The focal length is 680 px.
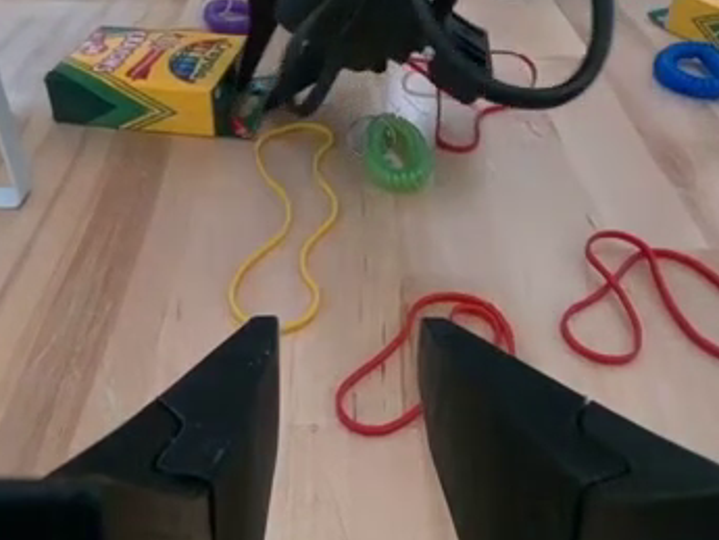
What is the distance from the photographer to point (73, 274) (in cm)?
27.3

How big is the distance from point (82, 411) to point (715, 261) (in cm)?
25.7

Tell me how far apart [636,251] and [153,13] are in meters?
0.374

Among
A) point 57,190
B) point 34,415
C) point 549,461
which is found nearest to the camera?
point 549,461

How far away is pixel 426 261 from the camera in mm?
288

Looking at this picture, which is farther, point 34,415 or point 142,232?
point 142,232

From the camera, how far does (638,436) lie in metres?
0.070

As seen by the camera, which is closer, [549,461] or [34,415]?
[549,461]

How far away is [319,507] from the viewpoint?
8.02 inches

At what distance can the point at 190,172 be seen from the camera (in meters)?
0.331

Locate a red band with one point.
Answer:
(378, 361)

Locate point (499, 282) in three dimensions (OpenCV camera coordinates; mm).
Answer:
(55, 5, 279)

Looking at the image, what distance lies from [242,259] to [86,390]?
8.5cm

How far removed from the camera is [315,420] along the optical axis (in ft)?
0.741

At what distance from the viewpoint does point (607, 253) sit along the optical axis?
0.970 feet

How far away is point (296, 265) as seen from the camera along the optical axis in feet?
0.925

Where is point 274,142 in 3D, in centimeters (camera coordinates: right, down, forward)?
(-4.6, -6.8, 35.3)

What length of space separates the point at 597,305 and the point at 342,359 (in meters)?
0.103
